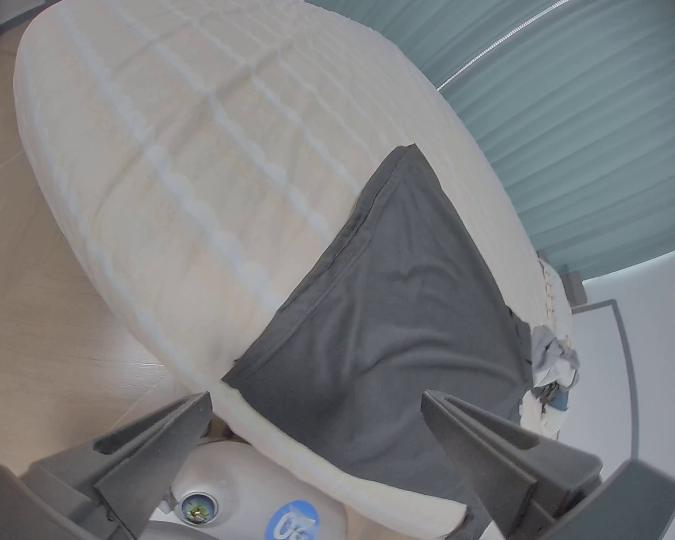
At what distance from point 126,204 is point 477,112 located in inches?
69.25

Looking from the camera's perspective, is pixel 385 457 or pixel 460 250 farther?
pixel 460 250

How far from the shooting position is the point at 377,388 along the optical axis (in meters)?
0.178

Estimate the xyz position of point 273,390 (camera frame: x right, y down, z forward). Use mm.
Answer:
(-41, 79, 134)

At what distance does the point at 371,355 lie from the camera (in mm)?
185

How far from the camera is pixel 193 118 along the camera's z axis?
0.502 feet

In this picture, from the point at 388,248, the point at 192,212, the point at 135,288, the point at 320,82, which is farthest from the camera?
the point at 320,82

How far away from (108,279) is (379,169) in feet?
0.980

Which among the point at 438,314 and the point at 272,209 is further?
the point at 438,314

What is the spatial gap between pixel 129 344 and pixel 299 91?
56.8 cm

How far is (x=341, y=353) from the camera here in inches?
6.61

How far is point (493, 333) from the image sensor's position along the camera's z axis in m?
0.363

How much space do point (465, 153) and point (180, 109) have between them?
0.816 metres

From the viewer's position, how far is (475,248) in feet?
1.228

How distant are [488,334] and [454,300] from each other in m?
0.134

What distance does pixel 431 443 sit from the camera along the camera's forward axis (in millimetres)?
200

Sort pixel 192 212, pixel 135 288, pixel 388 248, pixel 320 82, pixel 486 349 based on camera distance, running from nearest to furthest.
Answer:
pixel 135 288 < pixel 192 212 < pixel 388 248 < pixel 320 82 < pixel 486 349

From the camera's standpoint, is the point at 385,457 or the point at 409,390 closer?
the point at 385,457

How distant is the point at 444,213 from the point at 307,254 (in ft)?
0.868

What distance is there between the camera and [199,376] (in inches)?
4.88

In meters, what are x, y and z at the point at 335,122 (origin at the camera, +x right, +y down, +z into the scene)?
(0.001, -0.192, 0.271)

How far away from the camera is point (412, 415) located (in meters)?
0.195

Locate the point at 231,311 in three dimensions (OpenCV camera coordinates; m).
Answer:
(-0.068, 0.026, 0.136)
